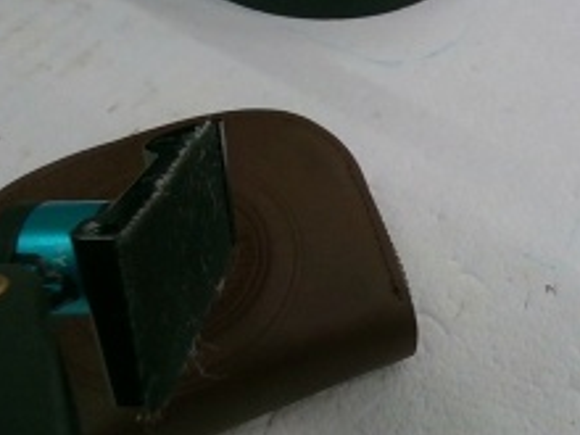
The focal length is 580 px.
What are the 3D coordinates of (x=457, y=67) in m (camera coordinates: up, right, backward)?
(0.060, 0.067, -0.219)

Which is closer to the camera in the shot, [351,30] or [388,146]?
[388,146]

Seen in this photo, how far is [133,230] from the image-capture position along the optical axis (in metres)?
0.08

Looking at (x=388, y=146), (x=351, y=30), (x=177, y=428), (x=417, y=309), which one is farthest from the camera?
(x=351, y=30)

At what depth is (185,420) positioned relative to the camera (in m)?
0.13

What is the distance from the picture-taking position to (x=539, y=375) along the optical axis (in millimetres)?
151

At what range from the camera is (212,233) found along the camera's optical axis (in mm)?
106

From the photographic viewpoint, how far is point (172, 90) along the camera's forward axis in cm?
21.8

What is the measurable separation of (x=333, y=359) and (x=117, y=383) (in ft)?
0.22

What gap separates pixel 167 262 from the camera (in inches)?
3.45

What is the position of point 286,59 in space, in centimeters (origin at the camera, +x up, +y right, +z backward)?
(6.2, -0.1, -22.6)

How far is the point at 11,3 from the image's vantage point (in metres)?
0.25

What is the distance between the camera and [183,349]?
92mm

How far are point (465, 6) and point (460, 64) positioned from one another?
39 mm

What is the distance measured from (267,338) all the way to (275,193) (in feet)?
0.13

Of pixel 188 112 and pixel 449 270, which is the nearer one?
pixel 449 270

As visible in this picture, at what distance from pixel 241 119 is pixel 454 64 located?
97 millimetres

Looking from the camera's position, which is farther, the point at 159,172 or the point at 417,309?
the point at 417,309

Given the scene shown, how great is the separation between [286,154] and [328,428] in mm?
74

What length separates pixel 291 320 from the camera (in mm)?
137

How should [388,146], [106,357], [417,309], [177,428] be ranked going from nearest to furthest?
1. [106,357]
2. [177,428]
3. [417,309]
4. [388,146]

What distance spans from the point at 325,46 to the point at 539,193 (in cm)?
10.3

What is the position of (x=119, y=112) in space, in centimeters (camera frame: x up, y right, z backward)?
(3.8, -5.9, -21.4)
